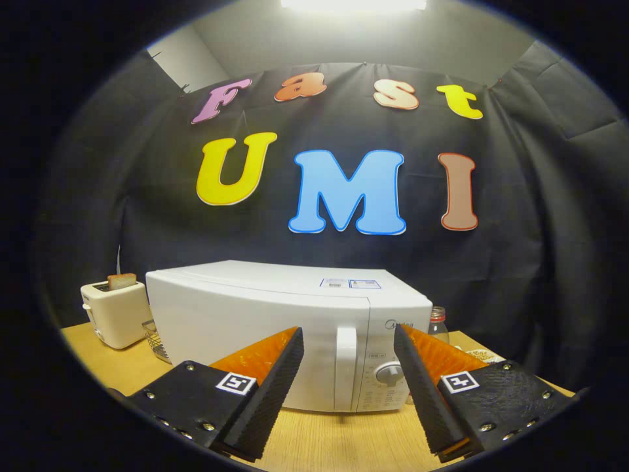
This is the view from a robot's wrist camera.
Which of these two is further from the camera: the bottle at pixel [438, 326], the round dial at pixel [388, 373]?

the bottle

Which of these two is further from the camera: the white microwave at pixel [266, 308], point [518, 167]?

point [518, 167]

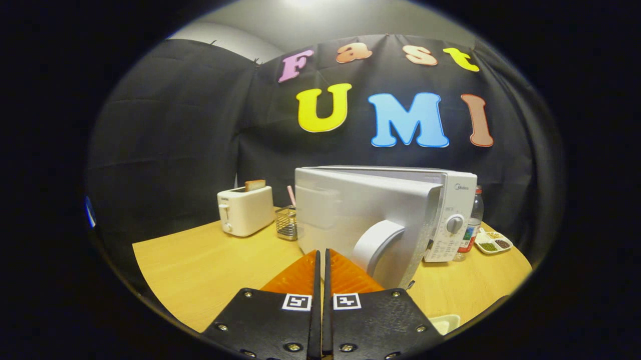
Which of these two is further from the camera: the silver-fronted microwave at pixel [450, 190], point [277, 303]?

the silver-fronted microwave at pixel [450, 190]

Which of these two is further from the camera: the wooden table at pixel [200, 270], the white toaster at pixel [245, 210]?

the white toaster

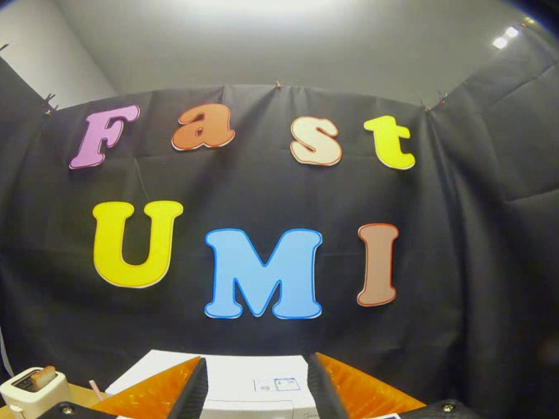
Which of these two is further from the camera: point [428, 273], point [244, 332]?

point [428, 273]

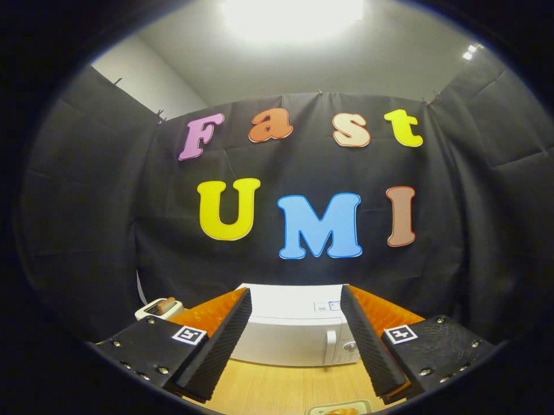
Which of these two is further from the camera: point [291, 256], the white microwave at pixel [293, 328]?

point [291, 256]

